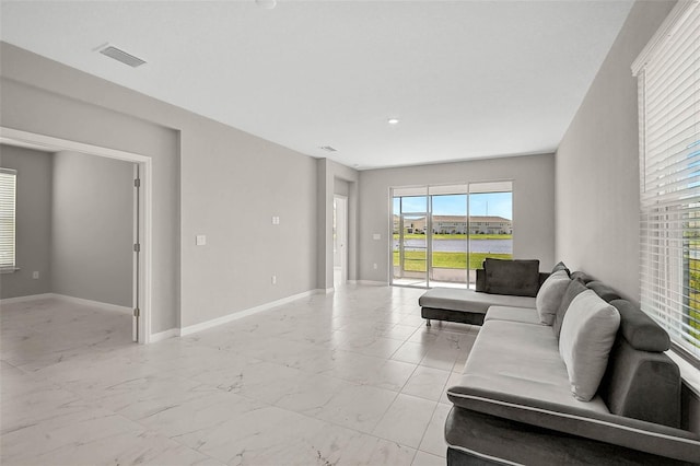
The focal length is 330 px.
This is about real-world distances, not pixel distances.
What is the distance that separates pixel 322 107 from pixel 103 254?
466 cm

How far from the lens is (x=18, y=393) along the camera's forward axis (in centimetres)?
274

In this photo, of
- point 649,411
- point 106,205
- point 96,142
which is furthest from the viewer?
point 106,205

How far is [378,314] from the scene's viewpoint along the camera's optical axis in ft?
17.6

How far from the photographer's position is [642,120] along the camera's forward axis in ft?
6.78

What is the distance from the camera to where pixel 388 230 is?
816 centimetres

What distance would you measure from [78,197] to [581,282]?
783cm

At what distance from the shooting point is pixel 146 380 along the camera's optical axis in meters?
2.99

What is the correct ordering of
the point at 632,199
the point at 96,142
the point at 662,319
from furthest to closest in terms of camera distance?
the point at 96,142
the point at 632,199
the point at 662,319

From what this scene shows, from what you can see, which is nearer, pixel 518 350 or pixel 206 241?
pixel 518 350

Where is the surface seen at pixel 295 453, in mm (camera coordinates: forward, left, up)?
(1994, 327, -1332)

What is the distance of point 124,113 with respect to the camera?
3.64 m

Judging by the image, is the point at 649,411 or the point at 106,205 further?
the point at 106,205

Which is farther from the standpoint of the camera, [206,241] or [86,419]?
[206,241]

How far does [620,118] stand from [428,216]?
212 inches

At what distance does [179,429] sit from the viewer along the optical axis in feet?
7.36

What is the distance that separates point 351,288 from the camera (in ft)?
25.6

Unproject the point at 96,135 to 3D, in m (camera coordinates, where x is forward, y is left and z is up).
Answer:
(3.49, 2.68, 1.03)

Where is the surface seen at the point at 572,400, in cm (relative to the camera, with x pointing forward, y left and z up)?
(168, -113, -85)

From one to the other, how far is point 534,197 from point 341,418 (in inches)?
243

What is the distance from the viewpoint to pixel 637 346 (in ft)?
4.92

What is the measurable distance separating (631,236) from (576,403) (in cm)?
133

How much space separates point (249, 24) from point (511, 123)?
12.5 ft
